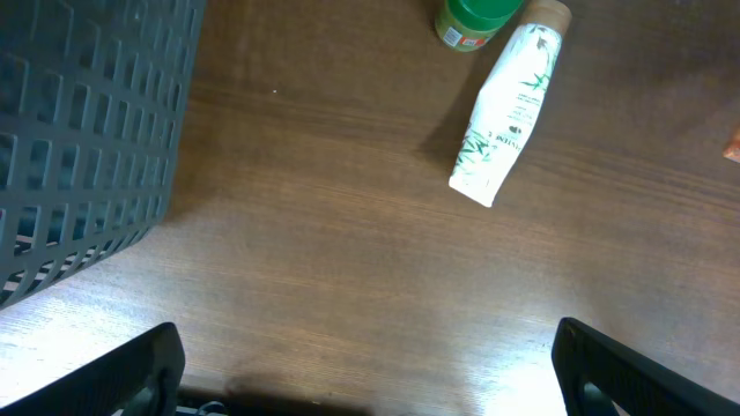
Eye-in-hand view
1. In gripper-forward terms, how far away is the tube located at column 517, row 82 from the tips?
332 mm
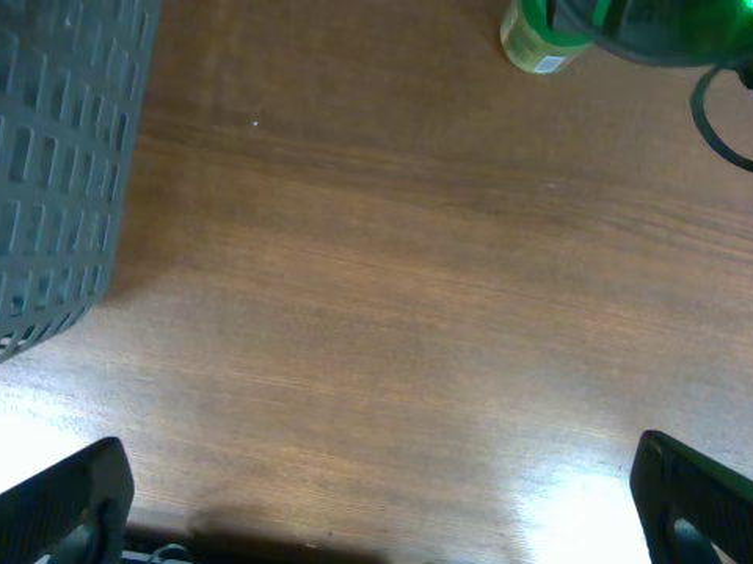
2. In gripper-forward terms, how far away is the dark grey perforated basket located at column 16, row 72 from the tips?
177 mm
